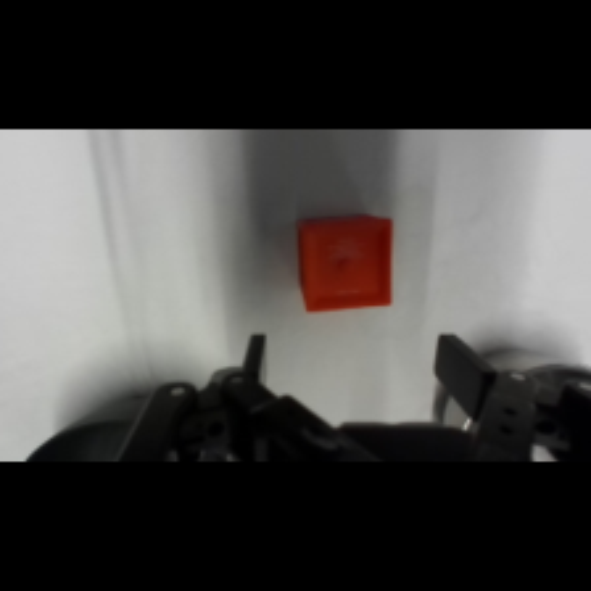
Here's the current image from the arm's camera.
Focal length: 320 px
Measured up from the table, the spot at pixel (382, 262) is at 5.1 centimetres.
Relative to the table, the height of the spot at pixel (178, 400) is 16.0 centimetres.
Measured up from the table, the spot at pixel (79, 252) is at 0.0 centimetres.
